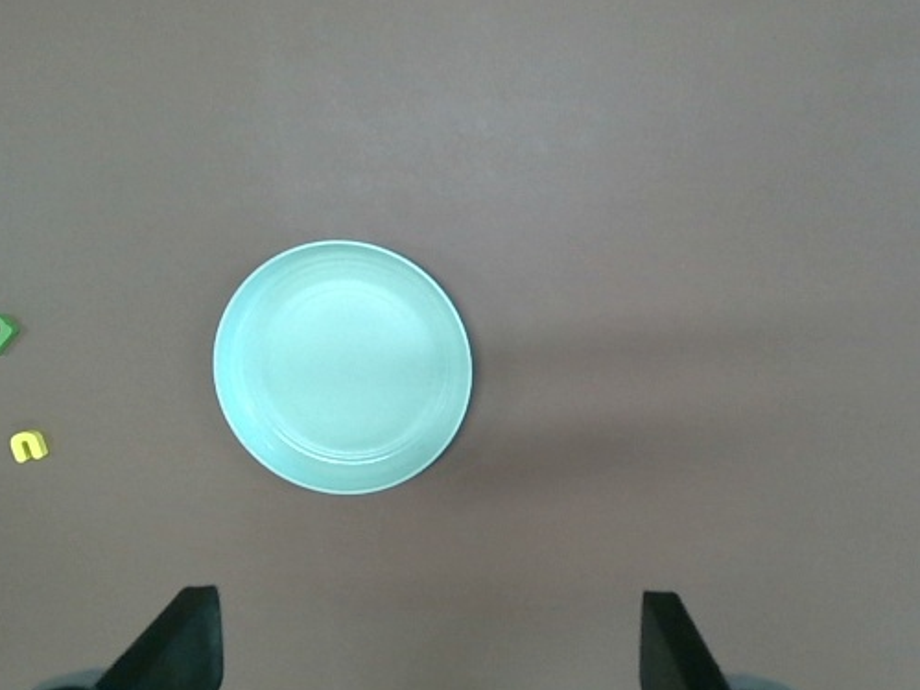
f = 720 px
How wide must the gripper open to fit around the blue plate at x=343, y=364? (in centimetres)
Approximately 19.8 cm.

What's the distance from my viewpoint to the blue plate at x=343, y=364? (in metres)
Around 0.563 m.

